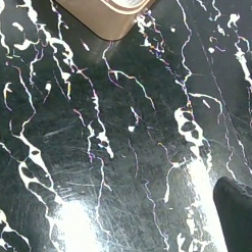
distance from camera to pixel (72, 155)? Answer in mm. Number only. Answer: 370
Give me the depth of pixel (68, 232). Answer in mm. Number only. Answer: 350
What depth would a depth sensor at the camera report for pixel (100, 94)? Answer in mm. Number only. Answer: 395
quick q: pixel (200, 181) under 300 mm from the cam? Reply YES or NO. Answer: NO
Work out how far pixel (150, 51) is from the camera's viewpoint. Answer in mm. Number only. Answer: 425
How far away does pixel (181, 250) sit from the point where this was shot? Answer in mm. Number only. Answer: 378
Guess how far pixel (181, 75) is from the lens. Answer in mm. Number only. Answer: 428
